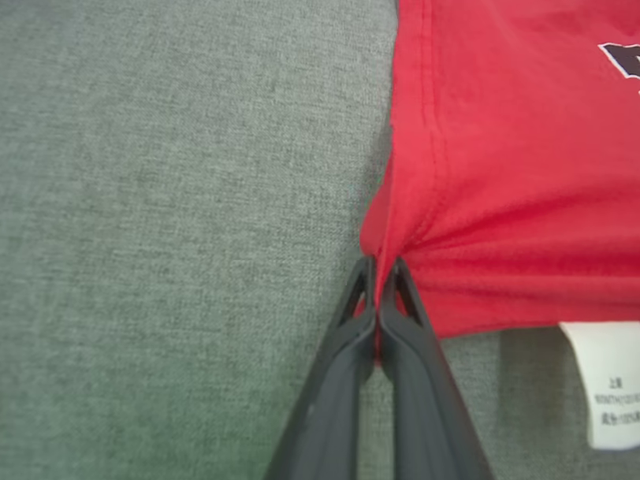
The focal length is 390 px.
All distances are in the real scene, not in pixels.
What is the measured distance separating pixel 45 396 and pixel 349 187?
97mm

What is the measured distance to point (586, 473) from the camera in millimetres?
104

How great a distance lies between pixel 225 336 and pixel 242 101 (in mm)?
81

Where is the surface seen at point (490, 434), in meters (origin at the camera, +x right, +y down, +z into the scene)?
(0.048, 0.055, 0.104)

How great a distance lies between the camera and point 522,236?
12.3 cm

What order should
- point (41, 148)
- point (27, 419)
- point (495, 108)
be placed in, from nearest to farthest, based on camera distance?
point (27, 419) < point (41, 148) < point (495, 108)

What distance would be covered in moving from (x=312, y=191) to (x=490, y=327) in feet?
0.229

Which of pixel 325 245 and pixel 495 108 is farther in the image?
pixel 495 108

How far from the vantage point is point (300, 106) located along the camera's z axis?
0.140m

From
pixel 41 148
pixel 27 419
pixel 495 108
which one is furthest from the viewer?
pixel 495 108

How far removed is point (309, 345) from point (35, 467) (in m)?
0.067

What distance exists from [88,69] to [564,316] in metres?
0.176

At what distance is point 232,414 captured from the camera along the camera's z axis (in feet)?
0.325

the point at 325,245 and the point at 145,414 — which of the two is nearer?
the point at 145,414

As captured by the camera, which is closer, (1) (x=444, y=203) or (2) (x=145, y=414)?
(2) (x=145, y=414)

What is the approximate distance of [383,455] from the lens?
0.322 ft

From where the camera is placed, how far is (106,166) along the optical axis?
0.395 ft

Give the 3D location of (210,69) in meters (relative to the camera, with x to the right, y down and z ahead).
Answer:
(-0.040, -0.062, 0.143)

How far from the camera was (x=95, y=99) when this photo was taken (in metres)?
0.130

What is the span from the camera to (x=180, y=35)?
15.0 cm

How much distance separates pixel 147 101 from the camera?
133 mm

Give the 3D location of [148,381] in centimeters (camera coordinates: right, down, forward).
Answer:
(-4.2, 3.5, 10.1)

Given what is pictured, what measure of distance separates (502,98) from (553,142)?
0.029 metres
